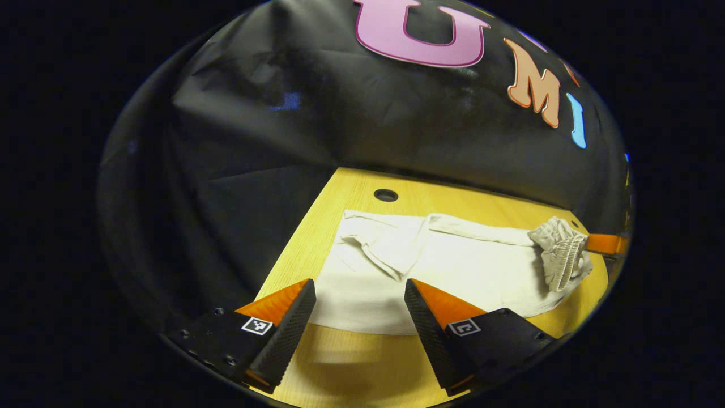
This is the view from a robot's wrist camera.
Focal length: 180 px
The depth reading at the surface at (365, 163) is 45cm.
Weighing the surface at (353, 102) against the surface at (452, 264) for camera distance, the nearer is the surface at (452, 264).
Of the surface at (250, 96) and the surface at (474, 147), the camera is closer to the surface at (250, 96).
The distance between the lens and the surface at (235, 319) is 6cm.
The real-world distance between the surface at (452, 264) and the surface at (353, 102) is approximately 40cm.
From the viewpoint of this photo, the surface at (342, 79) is 29cm away.
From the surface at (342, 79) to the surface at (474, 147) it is 37cm.
